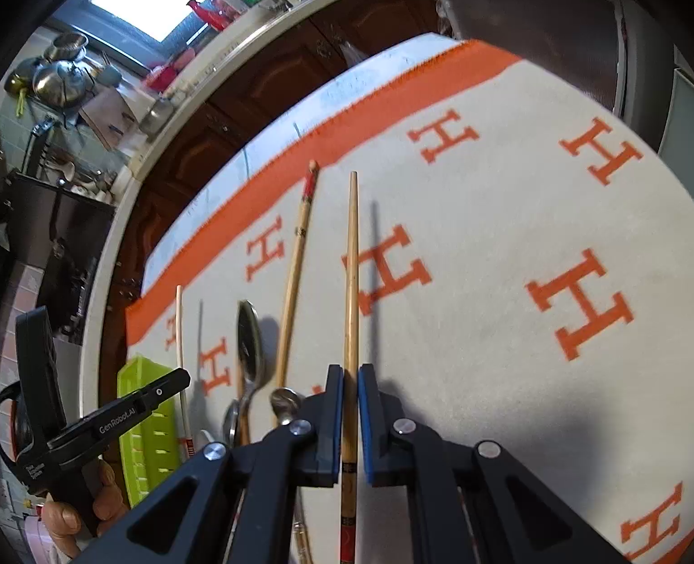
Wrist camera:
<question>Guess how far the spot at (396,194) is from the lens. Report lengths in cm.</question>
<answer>18.4 cm</answer>
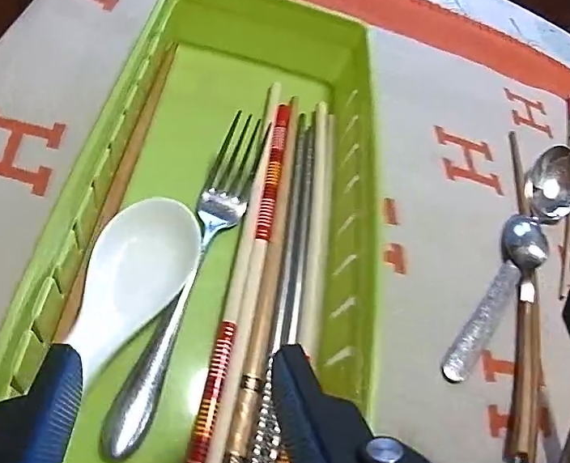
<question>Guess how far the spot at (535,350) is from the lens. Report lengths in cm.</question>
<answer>23.8 cm</answer>
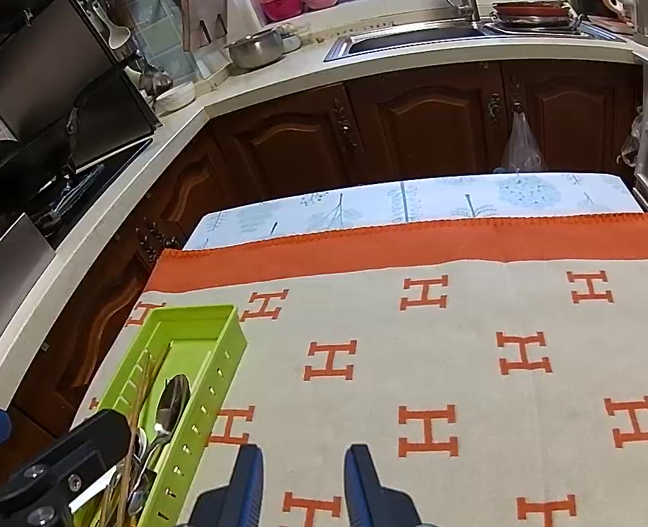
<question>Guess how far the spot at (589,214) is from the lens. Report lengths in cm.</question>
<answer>43.8 cm</answer>
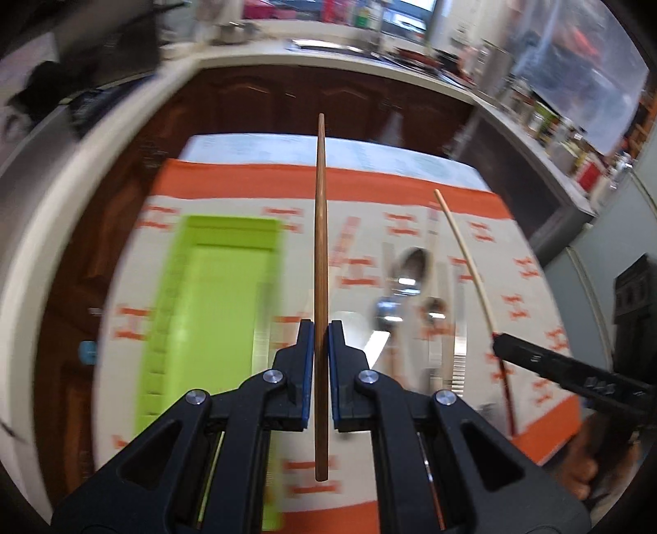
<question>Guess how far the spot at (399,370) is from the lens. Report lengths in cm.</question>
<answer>24.0 cm</answer>
